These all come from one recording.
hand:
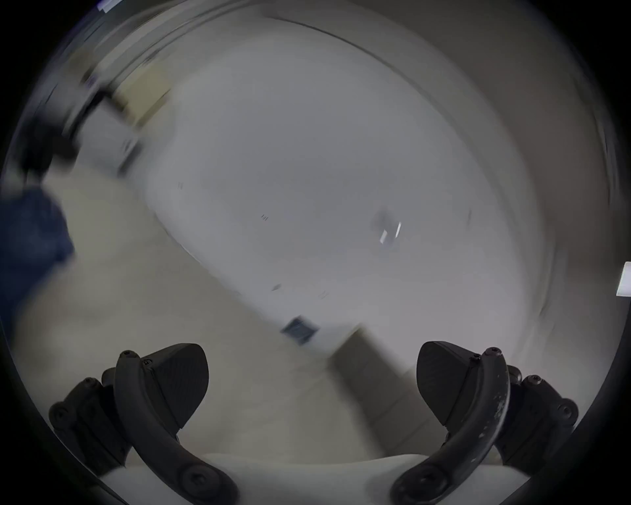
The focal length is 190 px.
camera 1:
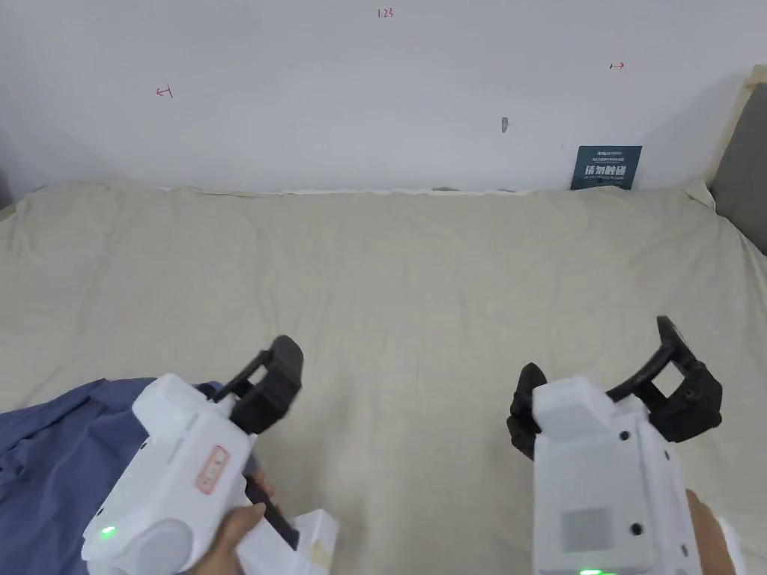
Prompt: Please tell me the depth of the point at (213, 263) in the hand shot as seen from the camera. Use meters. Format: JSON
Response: {"value_m": 1.04}

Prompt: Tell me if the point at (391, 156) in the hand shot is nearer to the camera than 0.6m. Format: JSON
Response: {"value": false}

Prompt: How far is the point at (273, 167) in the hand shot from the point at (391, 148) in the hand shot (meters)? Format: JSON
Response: {"value_m": 0.95}

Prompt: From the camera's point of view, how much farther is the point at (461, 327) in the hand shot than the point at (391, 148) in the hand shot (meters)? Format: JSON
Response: {"value_m": 0.26}

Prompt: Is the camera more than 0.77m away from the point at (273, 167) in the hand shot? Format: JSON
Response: {"value": true}

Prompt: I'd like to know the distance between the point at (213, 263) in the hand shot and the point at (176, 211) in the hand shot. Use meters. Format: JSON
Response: {"value_m": 0.44}

